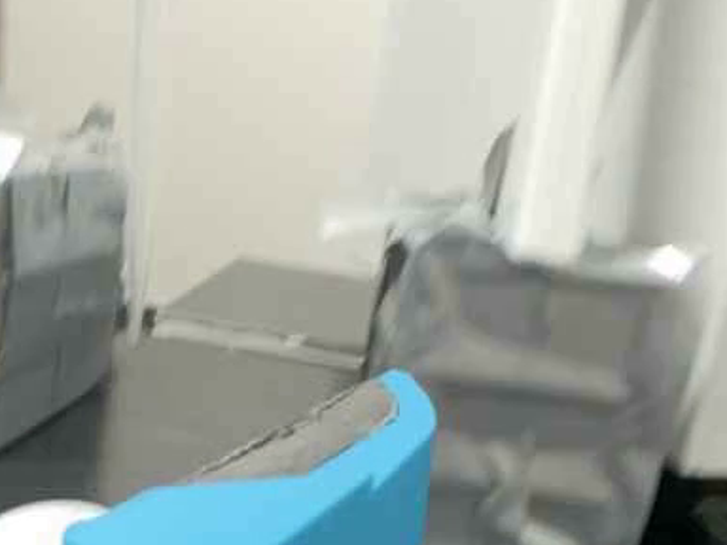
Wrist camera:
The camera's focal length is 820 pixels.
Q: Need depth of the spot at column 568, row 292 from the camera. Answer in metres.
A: ~0.262 metres
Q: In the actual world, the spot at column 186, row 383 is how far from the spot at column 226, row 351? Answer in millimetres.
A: ~64 millimetres
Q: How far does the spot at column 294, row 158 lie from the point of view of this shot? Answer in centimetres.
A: ~105.9 centimetres
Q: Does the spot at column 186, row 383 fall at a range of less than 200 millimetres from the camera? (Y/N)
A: N
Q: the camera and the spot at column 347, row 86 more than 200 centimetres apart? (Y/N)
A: N
